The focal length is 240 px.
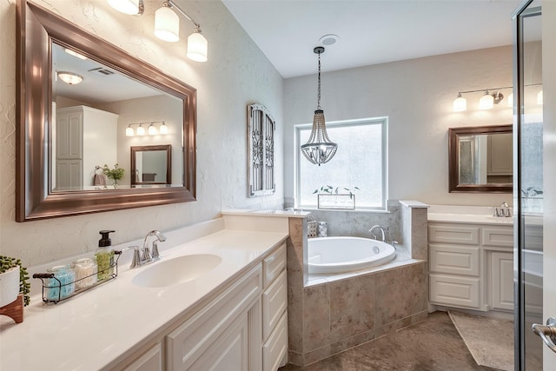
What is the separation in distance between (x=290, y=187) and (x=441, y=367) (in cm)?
232

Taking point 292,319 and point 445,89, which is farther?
point 445,89

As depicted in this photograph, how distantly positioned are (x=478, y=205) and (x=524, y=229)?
219 centimetres

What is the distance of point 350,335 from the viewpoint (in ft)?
6.19

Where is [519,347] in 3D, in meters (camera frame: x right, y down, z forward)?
(0.92, 0.62, 0.92)

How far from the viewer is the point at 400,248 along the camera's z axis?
2645 mm

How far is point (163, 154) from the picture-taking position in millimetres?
1374

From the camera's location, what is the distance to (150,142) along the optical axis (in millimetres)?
1299

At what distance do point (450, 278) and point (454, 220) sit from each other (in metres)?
0.55

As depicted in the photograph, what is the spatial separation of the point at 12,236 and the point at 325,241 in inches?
100

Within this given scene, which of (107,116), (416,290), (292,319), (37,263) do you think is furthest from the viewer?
(416,290)

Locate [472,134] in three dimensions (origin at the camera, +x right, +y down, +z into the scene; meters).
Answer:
(2.16, -0.57, 2.69)

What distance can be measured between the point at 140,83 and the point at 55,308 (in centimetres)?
102

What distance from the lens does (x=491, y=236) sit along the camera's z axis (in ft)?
7.12

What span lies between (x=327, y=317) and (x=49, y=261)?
1664 mm

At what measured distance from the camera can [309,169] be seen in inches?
133

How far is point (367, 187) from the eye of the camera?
3.16m

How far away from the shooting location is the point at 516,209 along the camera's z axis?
92cm

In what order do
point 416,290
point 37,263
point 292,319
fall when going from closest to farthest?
1. point 37,263
2. point 292,319
3. point 416,290

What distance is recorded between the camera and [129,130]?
1.18 meters

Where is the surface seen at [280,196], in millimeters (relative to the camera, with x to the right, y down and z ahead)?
(29, 153, 3285)

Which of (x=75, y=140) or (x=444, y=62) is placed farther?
(x=444, y=62)
